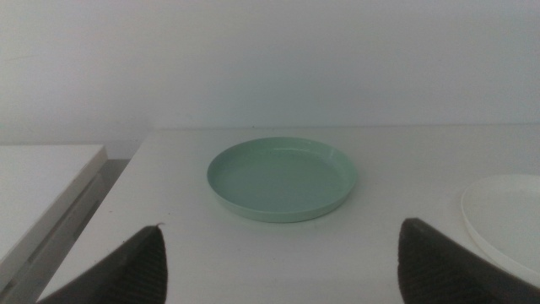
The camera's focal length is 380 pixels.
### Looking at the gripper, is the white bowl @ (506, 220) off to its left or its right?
right

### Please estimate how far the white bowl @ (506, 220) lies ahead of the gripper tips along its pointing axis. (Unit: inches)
9.5 in

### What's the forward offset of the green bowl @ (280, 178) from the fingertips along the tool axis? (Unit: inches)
13.2 in

